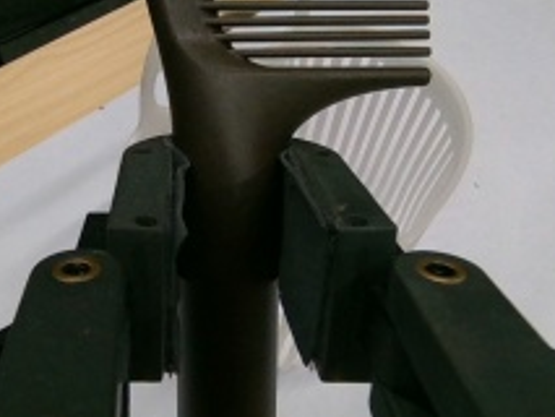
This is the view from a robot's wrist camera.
Prompt: Report the depth value at pixel [269, 290]. In mm, please.
Response: Approximately 105 mm

Prompt: How far does the camera sit from pixel [66, 261], in mm?
Response: Approximately 71 mm

Prompt: How far from the camera would you say pixel [233, 118] is, in mm?
Response: Approximately 97 mm

Prompt: distance camera pixel [100, 342]
In mm, please.
Response: Approximately 59 mm

